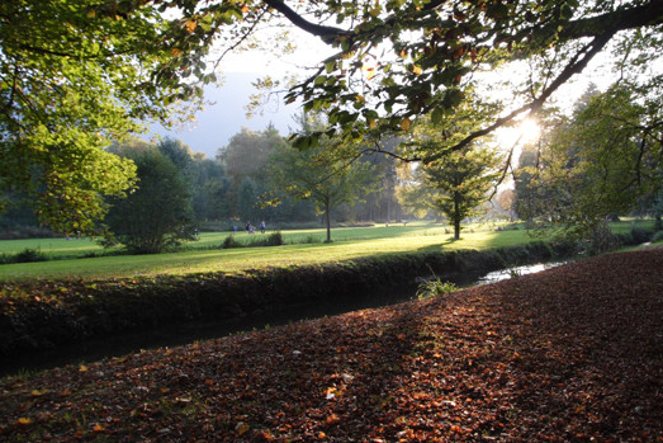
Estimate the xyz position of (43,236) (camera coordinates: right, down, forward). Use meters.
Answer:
(-27.20, 1.33, 50.12)

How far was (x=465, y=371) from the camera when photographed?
6.11 m

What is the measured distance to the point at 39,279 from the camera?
1467 cm

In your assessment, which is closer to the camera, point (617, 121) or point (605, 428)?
point (605, 428)

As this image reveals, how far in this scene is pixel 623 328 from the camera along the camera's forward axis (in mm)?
7340

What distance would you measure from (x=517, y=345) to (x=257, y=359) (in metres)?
3.72

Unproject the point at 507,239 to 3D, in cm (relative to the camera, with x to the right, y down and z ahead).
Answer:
(1052, 101, 2815)

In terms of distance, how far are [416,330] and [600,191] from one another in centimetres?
813

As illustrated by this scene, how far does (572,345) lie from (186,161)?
55015 millimetres

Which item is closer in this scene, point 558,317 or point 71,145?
point 558,317

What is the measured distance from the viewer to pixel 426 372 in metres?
6.14

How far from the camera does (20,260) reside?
24495mm

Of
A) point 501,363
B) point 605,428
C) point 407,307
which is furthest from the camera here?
point 407,307

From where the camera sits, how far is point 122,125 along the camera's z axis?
14.6 m

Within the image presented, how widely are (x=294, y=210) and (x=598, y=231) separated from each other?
140 ft

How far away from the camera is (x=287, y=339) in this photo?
27.4ft

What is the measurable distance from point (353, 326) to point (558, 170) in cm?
1212

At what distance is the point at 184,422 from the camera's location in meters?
5.34

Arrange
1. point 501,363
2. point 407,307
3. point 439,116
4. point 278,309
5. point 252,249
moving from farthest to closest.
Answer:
point 252,249
point 278,309
point 407,307
point 501,363
point 439,116

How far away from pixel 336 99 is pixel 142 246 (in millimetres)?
27617

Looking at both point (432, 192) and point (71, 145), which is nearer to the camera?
point (71, 145)

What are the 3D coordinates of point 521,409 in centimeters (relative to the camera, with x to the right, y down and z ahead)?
(195, 188, 490)

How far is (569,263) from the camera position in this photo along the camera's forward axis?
1736 cm
